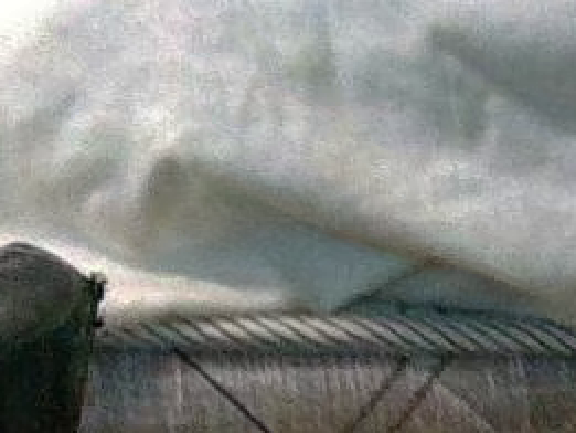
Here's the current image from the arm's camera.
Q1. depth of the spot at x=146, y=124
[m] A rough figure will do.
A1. 0.21

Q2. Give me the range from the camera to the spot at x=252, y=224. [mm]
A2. 216

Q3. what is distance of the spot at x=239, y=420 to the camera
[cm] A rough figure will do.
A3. 23

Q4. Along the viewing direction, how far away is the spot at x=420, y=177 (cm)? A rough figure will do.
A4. 20

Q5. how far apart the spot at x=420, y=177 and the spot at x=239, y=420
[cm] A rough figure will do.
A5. 8

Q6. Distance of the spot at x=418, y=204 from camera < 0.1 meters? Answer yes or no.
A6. no

